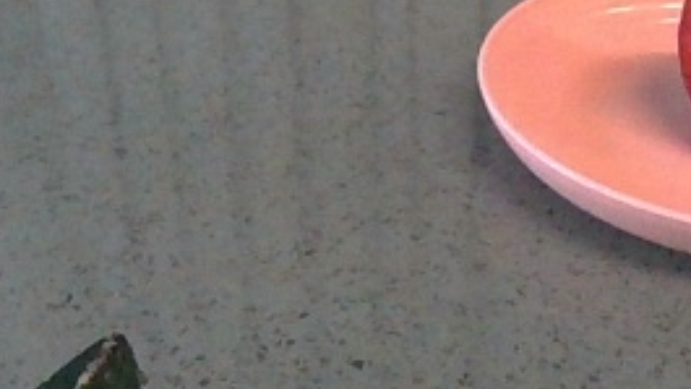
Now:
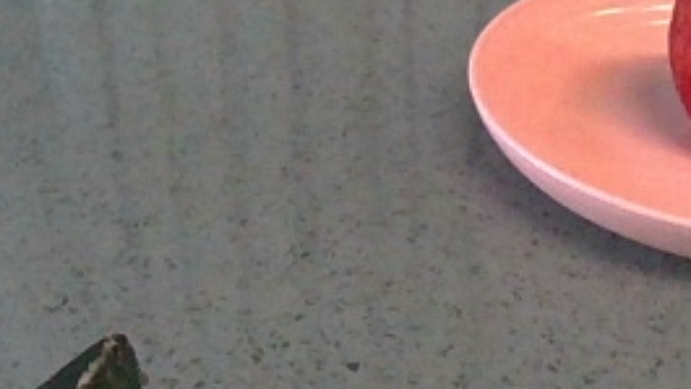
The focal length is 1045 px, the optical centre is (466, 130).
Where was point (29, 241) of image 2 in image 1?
[33, 238]
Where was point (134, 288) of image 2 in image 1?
[138, 285]
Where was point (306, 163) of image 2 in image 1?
[310, 160]
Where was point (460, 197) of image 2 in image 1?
[464, 195]
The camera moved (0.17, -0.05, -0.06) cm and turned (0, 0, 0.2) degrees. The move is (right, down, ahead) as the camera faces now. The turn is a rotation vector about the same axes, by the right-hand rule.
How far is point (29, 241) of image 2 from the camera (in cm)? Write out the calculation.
In image 1: (33, 238)
Lens distortion: small
With the camera's turn undone = (33, 238) rotated by (0, 0, -0.2) degrees = (33, 240)
Parallax in x = 33 - 29 = 4 px, too small to triangulate
Depth ~ 31.5 cm
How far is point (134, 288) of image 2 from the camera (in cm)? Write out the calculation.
In image 1: (138, 285)
Lens distortion: small
With the camera's turn undone = (138, 285) rotated by (0, 0, -0.2) degrees = (139, 286)
Parallax in x = 139 - 134 = 5 px, too small to triangulate
Depth ~ 29.7 cm
